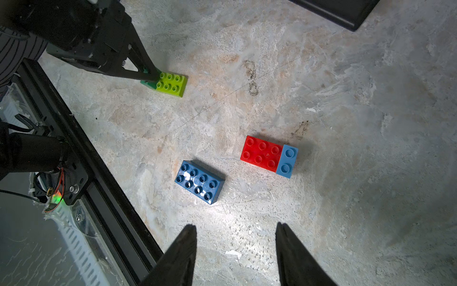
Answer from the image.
(1) Measuring each object's horizontal distance from the right edge of the image, which is closer, the tiny light-blue brick located at (287, 160) or the dark-blue brick located at (199, 182)?
1: the tiny light-blue brick 2: the dark-blue brick
Solution: 1: the tiny light-blue brick
(2) If someone meant to list the tiny light-blue brick located at (287, 160) and the dark-blue brick located at (199, 182) from left to right but mistakenly went right to left, which would they name first, the tiny light-blue brick located at (287, 160) or the dark-blue brick located at (199, 182)?
1: the dark-blue brick 2: the tiny light-blue brick
Solution: 2: the tiny light-blue brick
